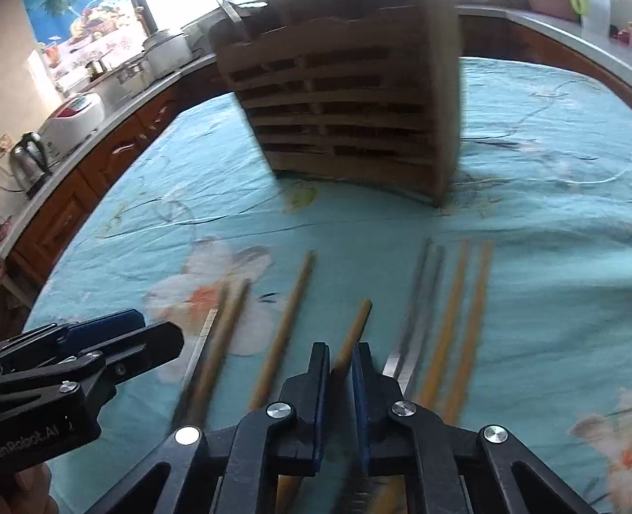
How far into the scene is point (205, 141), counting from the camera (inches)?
14.4 inches
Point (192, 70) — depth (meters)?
1.137 meters
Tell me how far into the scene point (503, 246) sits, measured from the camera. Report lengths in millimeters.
137 millimeters
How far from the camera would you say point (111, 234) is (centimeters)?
29.0 centimeters
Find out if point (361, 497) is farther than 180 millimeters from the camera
No
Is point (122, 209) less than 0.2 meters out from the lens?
No
